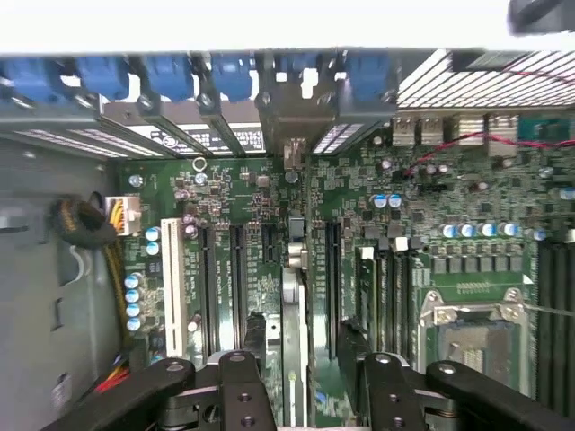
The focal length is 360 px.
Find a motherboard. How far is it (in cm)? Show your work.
Location: (411, 233)
Edges: (126, 284), (538, 262)
Apparent size = √((538 - 126)² + (284 - 262)²) = 413 px
Physical size ≈ 27.2 cm
Distance = focal length × physical size / apparent size = 360 × 27.2 / 413 = 23.7 cm
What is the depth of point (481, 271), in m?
0.232
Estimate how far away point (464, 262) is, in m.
0.233
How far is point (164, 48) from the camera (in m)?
0.078
